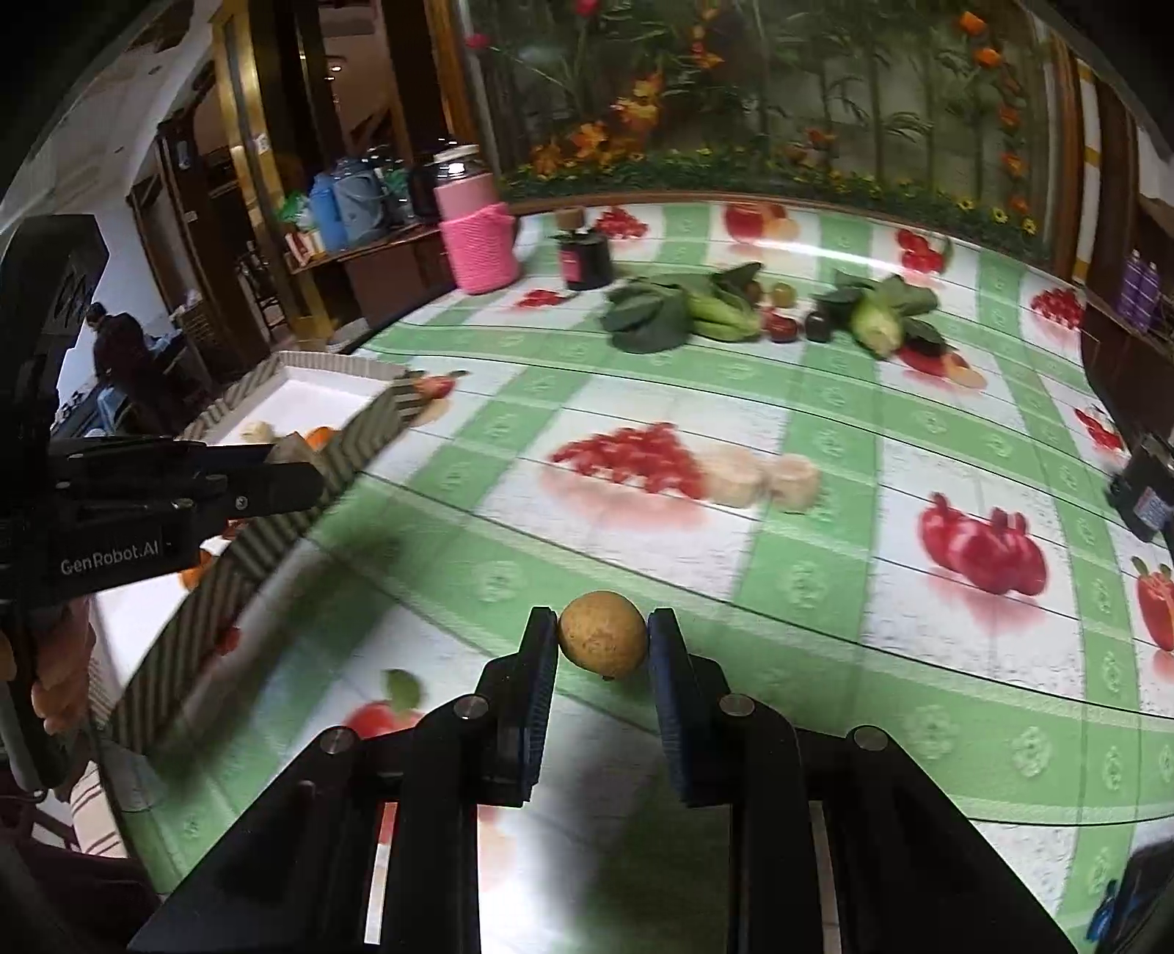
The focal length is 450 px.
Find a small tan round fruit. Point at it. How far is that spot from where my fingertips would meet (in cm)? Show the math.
Where the fingertips would meet: pixel (602, 629), depth ~ 12.9 cm
Small tan round fruit: pixel (601, 627), depth ~ 11.2 cm
Forward = object depth - fingertip depth = 11.2 - 12.9 = -1.7 cm
Right of the fingertips ~ 0.0 cm
Down from the fingertips ~ -0.6 cm
Straight-line distance = sqrt(forward**2 + right**2 + down**2) = sqrt((-1.7)**2 + 0.0**2 + (-0.6)**2) = 1.8 cm
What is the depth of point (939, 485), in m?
0.198
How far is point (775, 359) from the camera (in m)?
0.299
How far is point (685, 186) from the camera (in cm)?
100.6
